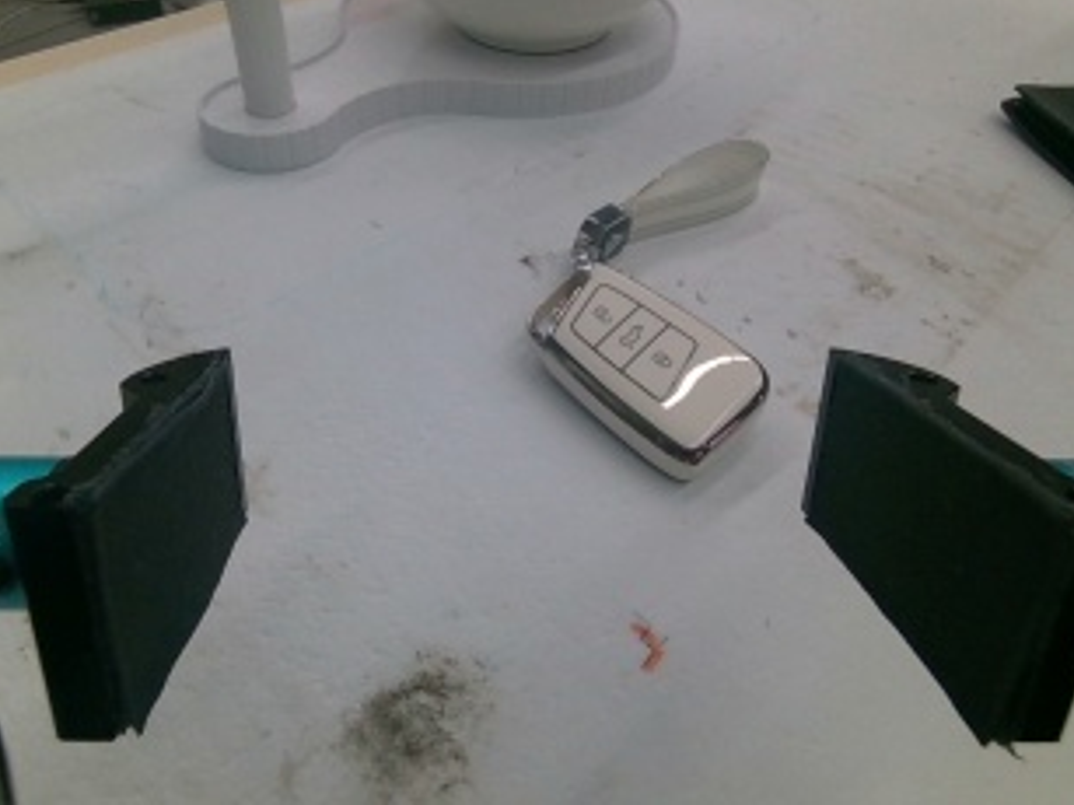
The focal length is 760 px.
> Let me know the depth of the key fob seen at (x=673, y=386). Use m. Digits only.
0.20
